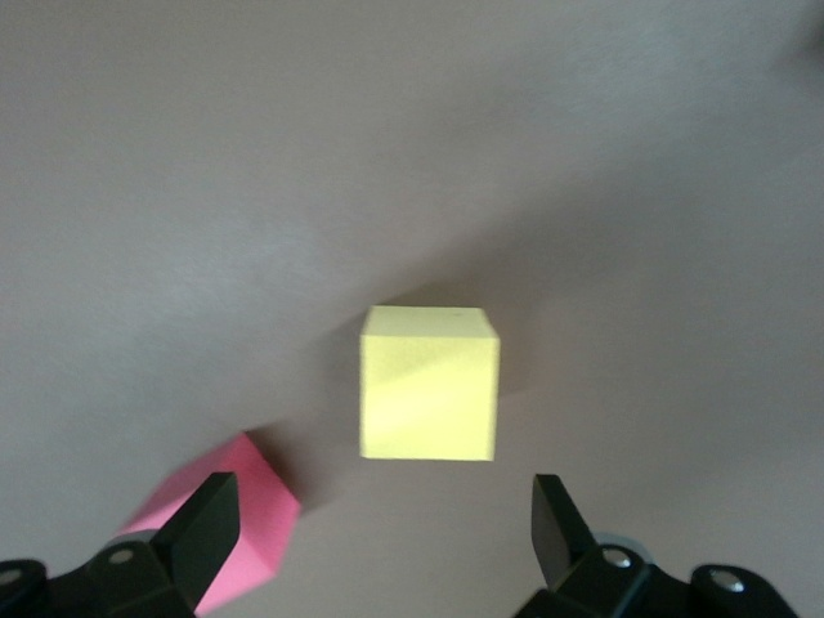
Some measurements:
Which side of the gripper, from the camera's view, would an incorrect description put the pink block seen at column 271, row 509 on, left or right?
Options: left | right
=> right
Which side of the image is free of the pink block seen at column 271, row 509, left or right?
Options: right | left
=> right
